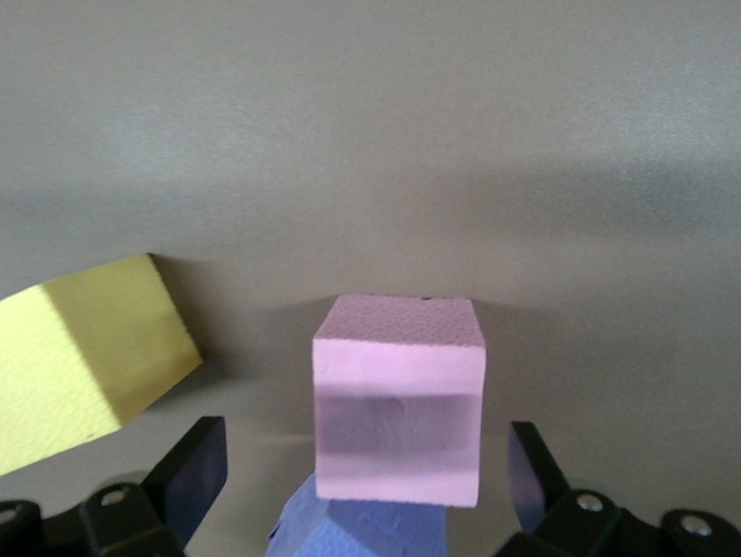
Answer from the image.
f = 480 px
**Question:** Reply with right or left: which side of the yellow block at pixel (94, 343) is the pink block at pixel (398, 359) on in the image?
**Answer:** Right.

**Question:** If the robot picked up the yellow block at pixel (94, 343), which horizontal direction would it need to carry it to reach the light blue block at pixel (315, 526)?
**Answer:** Right.

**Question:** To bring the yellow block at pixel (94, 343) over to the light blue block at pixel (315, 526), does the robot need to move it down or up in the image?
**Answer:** Down.

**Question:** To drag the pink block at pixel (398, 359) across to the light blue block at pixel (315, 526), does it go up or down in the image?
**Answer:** Down.

